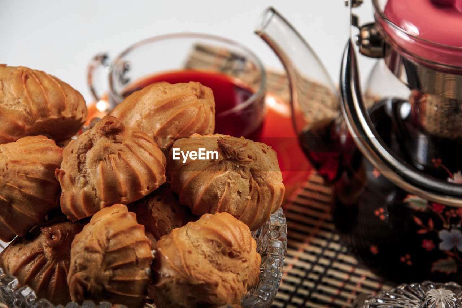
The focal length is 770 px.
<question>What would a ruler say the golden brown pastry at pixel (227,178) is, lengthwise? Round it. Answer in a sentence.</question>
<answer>I'd say 5 cm.</answer>
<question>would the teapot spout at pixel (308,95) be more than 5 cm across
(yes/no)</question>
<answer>No.</answer>
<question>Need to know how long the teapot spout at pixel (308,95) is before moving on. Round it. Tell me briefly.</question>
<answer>Around 11 cm long.</answer>
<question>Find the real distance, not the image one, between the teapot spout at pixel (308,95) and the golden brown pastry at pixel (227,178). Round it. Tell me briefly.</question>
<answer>About 17 cm apart.</answer>
